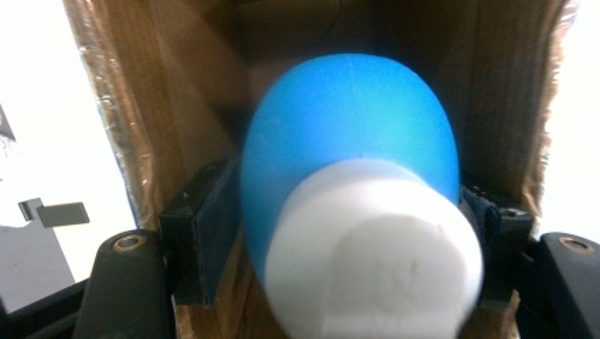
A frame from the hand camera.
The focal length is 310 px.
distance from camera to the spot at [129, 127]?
7.2 centimeters

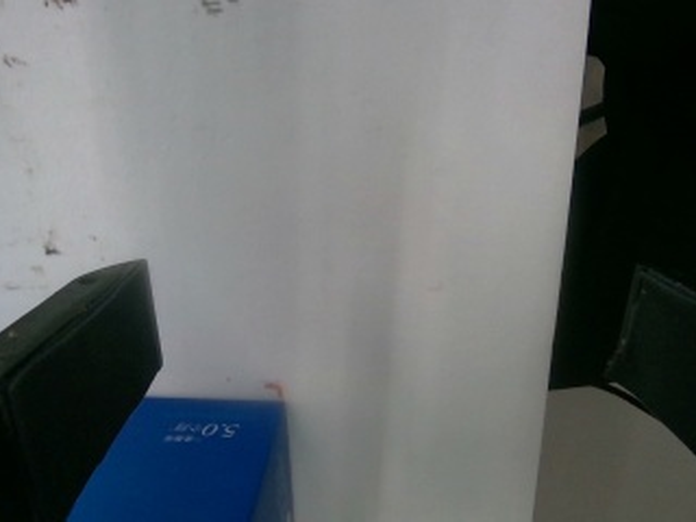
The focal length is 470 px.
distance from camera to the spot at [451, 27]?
20.6 centimeters

